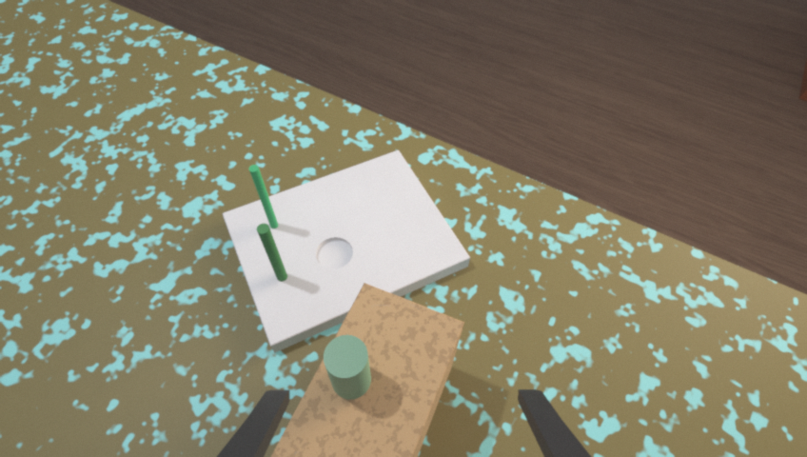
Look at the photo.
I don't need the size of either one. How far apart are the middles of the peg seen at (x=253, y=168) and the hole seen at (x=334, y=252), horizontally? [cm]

Roughly 4 cm.

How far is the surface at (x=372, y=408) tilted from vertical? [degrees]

Roughly 90 degrees.

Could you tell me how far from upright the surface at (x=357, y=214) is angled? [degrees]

Roughly 90 degrees.

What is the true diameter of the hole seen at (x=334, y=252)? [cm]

Roughly 2 cm.

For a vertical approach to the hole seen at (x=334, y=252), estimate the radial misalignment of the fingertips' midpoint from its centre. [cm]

Roughly 12 cm.

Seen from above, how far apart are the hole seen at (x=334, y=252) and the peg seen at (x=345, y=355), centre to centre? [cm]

Roughly 9 cm.

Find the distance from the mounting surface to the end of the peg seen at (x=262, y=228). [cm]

Roughly 5 cm.

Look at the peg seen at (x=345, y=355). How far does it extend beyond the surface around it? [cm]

Roughly 3 cm.

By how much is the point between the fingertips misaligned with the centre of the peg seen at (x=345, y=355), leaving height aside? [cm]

Roughly 3 cm.

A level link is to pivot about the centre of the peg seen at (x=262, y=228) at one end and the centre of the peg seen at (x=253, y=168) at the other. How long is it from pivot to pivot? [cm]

Roughly 4 cm.

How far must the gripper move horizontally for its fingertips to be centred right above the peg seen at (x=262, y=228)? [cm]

Roughly 12 cm.

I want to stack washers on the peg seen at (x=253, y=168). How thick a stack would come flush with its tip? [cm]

Roughly 5 cm.

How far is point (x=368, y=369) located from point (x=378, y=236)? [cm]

Roughly 12 cm.

